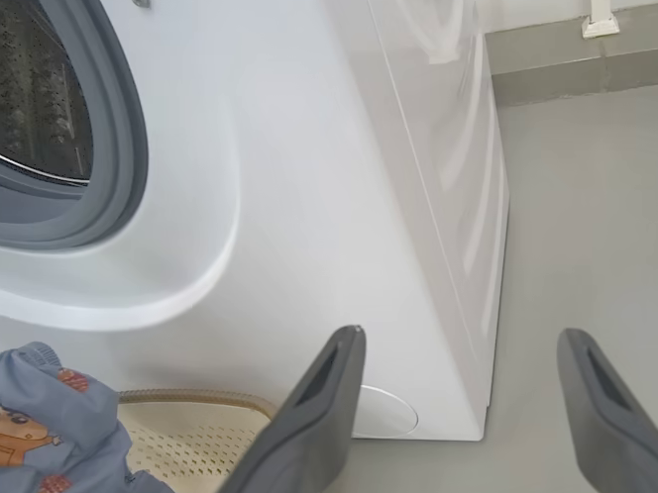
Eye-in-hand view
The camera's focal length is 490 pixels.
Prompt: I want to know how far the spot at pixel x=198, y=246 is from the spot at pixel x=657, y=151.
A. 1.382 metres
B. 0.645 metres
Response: B

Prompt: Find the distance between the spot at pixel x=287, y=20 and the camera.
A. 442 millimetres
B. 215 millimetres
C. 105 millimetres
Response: B

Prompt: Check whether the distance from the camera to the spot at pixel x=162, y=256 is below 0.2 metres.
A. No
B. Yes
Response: A

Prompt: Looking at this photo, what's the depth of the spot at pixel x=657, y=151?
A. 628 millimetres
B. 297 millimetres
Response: A

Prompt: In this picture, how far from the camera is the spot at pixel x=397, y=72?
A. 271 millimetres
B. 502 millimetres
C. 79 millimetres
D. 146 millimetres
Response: A

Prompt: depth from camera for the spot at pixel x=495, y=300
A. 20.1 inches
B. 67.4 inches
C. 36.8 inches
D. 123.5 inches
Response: A

